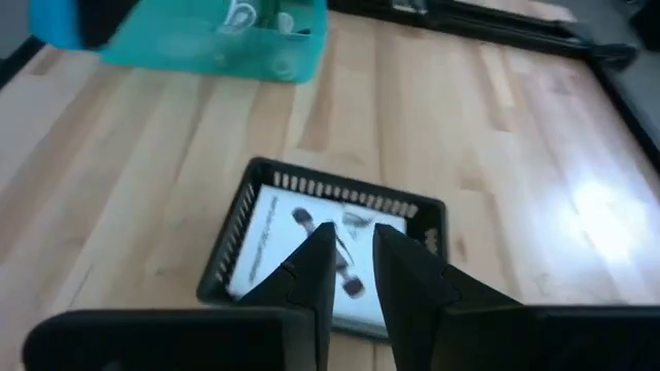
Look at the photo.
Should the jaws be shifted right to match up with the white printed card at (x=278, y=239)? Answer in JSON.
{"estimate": false}
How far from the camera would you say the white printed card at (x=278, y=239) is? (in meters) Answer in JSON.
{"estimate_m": 0.240}
